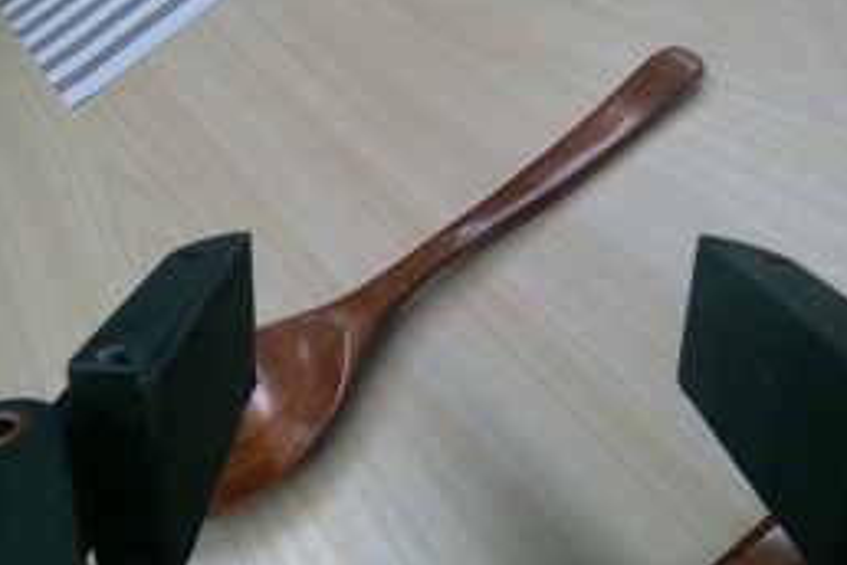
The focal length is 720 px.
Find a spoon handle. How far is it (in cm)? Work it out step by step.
Pixel: (664, 80)
Edges: (374, 310), (696, 55)
Size in the image = sqrt((696 - 374)^2 + (310 - 55)^2) = 411 px
Real size: about 10.9 cm
Depth = focal length * real size / size in the image = 720 * 10.9 / 411 = 19.1 cm
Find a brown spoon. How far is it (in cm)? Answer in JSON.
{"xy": [310, 346], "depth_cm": 17.4}
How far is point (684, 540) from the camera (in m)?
0.13
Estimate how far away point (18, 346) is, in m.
0.22
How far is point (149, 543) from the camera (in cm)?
7.0
